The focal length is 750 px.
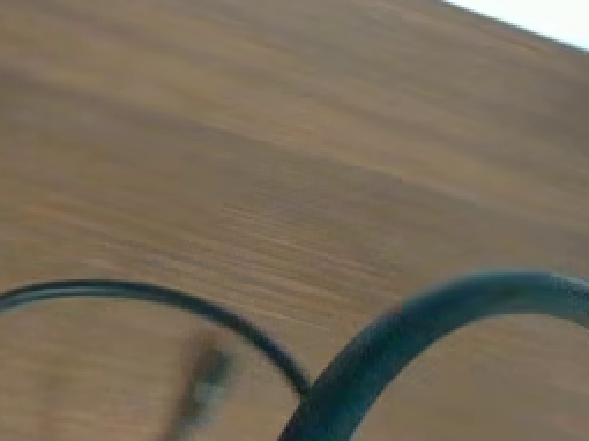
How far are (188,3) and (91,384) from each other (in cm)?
24.4

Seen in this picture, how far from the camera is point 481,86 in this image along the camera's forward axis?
51.9cm

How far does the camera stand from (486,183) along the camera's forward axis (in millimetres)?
489

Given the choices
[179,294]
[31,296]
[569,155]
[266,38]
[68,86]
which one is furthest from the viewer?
[569,155]

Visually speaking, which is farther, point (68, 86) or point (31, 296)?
point (68, 86)

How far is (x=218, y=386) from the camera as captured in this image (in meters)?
0.384

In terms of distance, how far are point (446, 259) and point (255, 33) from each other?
0.184m

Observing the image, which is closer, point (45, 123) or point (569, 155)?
point (45, 123)

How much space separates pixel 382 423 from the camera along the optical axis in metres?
0.403

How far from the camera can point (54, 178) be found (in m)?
0.401

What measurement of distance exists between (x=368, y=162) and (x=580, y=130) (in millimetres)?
166

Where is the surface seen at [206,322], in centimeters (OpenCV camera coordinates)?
(-4.7, 5.4, 39.5)

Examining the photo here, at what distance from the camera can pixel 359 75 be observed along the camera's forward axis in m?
0.491

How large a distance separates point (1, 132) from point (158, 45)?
0.109 meters

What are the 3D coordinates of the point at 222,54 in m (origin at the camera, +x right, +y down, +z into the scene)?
(-0.044, -0.100, 0.466)

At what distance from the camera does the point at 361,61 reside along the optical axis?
0.496 meters

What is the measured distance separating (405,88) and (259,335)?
7.76 inches

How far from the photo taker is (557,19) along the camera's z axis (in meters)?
0.541

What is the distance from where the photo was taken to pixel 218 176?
0.432 m

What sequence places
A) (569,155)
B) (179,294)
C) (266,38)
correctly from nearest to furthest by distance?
(179,294) < (266,38) < (569,155)

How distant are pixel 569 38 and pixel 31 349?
42.5cm

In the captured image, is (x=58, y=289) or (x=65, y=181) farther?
(x=65, y=181)

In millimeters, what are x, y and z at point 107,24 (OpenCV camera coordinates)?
(-111, -115, 450)
